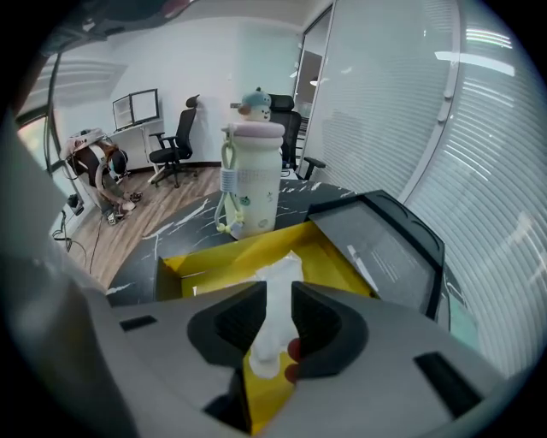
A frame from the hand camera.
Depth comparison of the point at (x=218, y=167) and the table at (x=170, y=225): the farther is the point at (x=218, y=167).
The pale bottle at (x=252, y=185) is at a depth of 13.4 centimeters.
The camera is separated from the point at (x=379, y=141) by 45.9 centimeters.
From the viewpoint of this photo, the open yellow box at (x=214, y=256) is 14.2 centimeters away.
